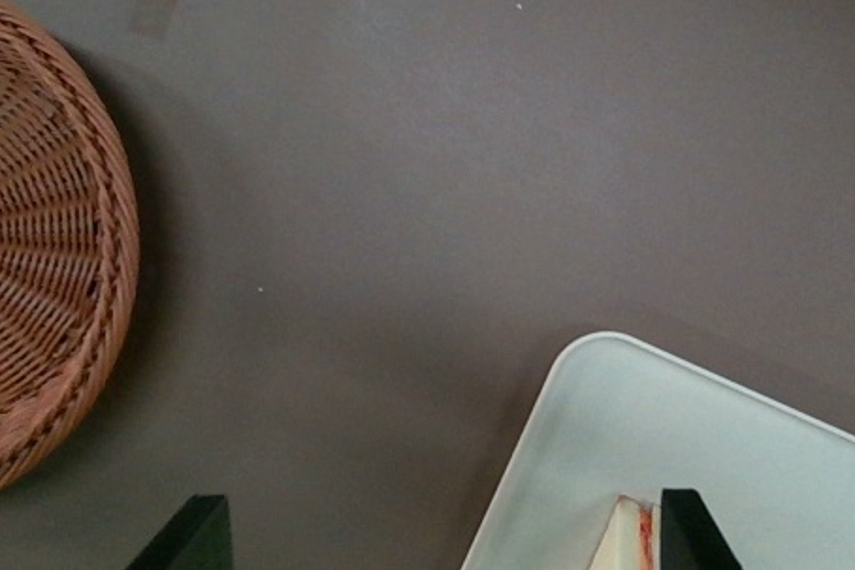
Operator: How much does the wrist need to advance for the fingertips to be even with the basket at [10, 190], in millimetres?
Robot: Roughly 265 mm.
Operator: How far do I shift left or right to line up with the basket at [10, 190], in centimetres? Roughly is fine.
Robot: Left: 27 cm.
